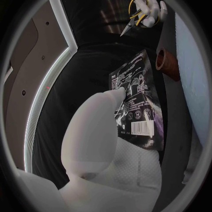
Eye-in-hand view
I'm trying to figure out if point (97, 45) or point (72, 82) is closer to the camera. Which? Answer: It's point (72, 82).
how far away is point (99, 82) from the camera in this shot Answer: Its depth is about 71.5 cm.
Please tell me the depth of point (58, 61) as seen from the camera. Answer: That's 88.3 cm.
